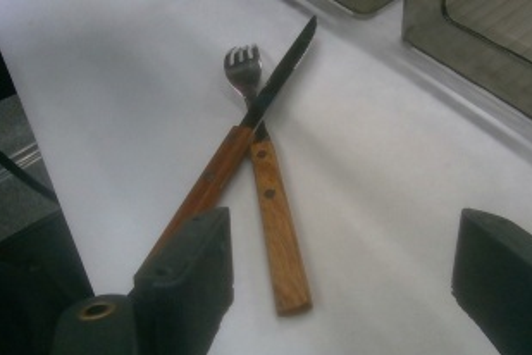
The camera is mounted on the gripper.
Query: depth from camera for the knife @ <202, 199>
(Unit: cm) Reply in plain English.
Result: The knife @ <202, 199> is at a depth of 19.2 cm.
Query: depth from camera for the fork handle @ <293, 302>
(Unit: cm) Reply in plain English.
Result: The fork handle @ <293, 302> is at a depth of 16.2 cm.
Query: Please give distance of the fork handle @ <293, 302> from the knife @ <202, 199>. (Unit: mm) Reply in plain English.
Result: The distance of the fork handle @ <293, 302> from the knife @ <202, 199> is about 73 mm.
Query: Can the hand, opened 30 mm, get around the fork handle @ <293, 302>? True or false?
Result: True
